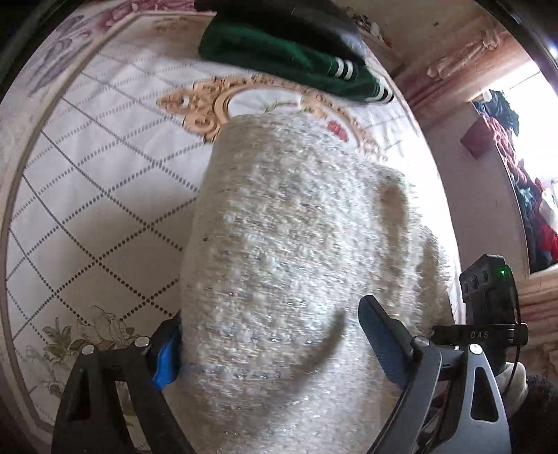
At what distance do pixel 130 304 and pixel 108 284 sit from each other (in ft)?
0.09

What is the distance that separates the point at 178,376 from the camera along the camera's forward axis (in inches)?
2.88

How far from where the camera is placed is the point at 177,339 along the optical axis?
0.08 metres

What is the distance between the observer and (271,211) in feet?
0.31

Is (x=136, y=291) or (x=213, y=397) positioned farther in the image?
(x=136, y=291)

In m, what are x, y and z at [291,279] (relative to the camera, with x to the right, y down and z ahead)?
(0.006, 0.018, 0.091)

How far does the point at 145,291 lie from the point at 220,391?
4.87 inches

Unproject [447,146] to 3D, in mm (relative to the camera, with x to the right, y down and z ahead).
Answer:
(1132, -611, 1014)

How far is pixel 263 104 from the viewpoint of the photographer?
0.843 feet

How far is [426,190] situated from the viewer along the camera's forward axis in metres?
0.38

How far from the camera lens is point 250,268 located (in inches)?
3.32

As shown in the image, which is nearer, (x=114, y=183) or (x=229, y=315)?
(x=229, y=315)

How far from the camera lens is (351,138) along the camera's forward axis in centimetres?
31.0

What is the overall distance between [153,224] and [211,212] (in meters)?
0.12

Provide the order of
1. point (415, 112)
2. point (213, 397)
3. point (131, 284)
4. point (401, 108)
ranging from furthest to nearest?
1. point (415, 112)
2. point (401, 108)
3. point (131, 284)
4. point (213, 397)

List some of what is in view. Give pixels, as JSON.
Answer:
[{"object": "black clamp bar", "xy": [480, 334]}]

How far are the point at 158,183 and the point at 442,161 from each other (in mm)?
1588

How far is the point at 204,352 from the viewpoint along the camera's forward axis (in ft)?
0.23
